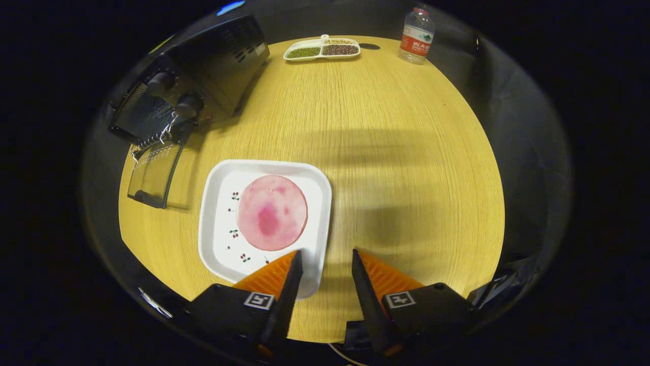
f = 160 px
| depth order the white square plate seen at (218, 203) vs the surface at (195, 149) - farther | The surface at (195, 149) |
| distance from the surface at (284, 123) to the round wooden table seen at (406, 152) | 15.7 centimeters |
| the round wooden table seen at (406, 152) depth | 16.9 centimeters |
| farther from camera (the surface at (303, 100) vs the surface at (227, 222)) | The surface at (303, 100) |
